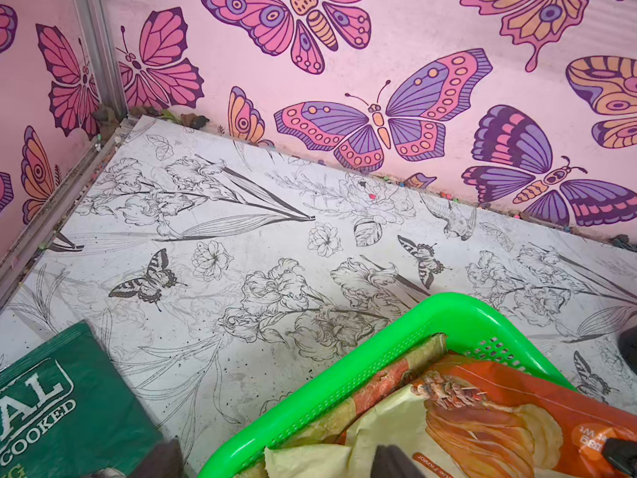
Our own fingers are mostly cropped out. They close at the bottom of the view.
Prompt: Determine how far the end effector tips are from the basket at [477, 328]. (in cm)
Response: Around 33.8 cm

Prompt: How far do the fingertips need to slide left or right to match up with the cream-and-orange bag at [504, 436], in cm?
Response: Right: 17.7 cm

Prompt: How far does the camera sit from the cream-and-orange bag, in cm?
Response: Around 25.8 cm

